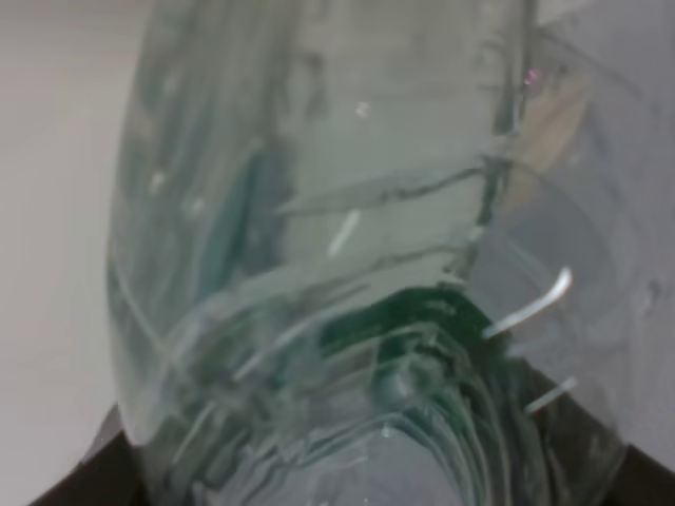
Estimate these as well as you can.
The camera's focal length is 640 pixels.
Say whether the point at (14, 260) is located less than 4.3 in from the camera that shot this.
no
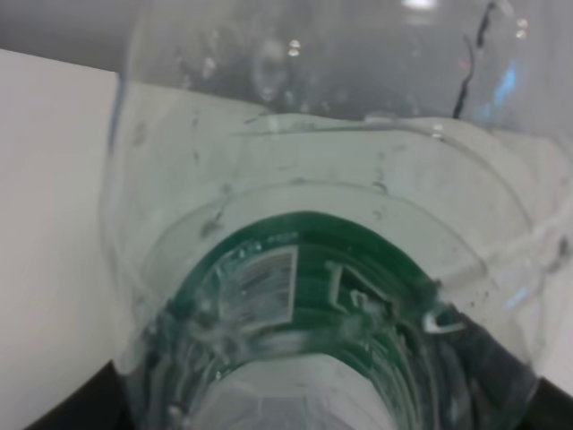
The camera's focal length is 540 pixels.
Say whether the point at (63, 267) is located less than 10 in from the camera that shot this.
yes
